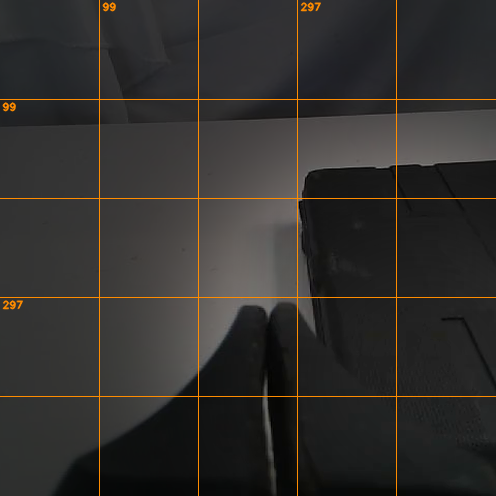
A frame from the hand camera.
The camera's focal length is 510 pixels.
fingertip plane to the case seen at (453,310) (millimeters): 145
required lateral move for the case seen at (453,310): right
